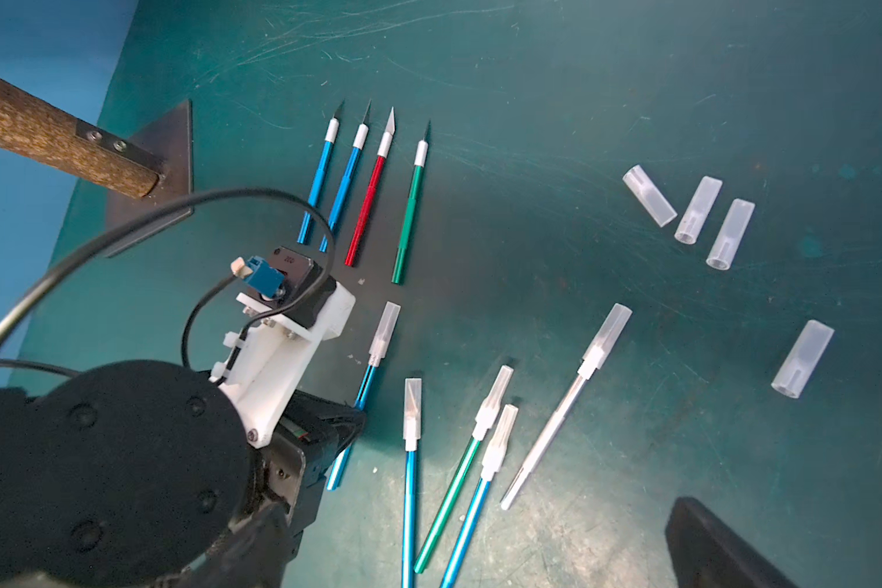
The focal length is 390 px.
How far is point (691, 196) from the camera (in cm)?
25.3
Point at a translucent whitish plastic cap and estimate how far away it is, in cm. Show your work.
Position in the image: (808, 349)
Edge pixels: (783, 394), (822, 323)
Span in pixels = sqrt((822 - 783)^2 + (394 - 323)^2) = 81 px
Actual span: about 4.3 cm
Depth = focal length * actual span / span in pixels = 390 * 4.3 / 81 = 20.7 cm
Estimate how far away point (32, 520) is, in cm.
10.0
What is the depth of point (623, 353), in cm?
25.0
